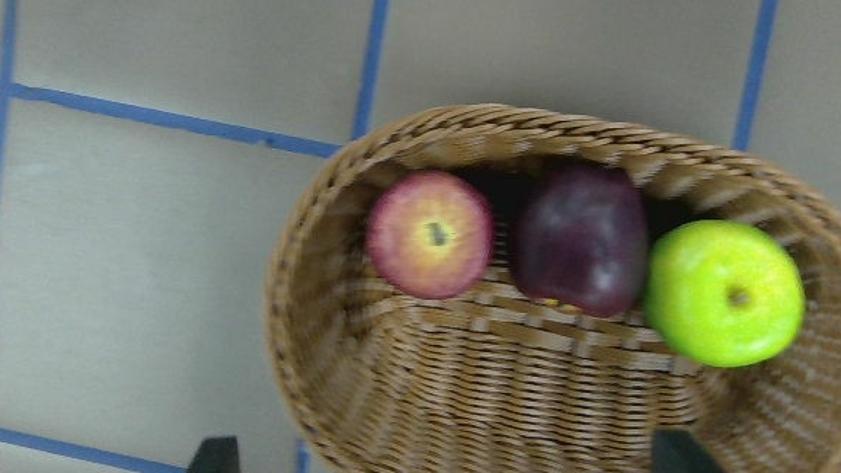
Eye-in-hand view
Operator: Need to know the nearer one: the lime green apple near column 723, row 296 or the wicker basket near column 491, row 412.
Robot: the lime green apple
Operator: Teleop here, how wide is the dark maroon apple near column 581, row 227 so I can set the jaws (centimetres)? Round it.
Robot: 7 centimetres
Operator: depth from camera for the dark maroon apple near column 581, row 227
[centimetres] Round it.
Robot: 35 centimetres
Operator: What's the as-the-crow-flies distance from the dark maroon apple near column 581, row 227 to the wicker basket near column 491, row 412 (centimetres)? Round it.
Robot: 15 centimetres
